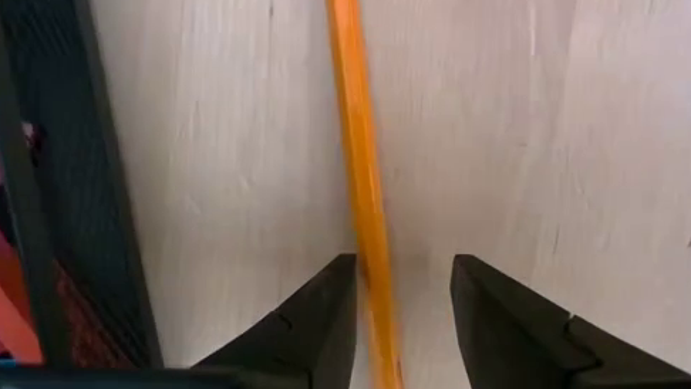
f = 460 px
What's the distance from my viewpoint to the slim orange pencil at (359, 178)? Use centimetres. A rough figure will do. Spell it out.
eleven centimetres
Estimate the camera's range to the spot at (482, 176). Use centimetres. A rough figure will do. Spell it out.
eleven centimetres
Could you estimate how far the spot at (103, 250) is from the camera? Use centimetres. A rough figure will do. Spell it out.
eleven centimetres
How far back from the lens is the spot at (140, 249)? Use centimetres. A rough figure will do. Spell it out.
eleven centimetres
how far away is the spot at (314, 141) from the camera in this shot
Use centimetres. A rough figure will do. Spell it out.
eleven centimetres
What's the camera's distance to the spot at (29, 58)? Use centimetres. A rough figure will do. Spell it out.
eleven centimetres
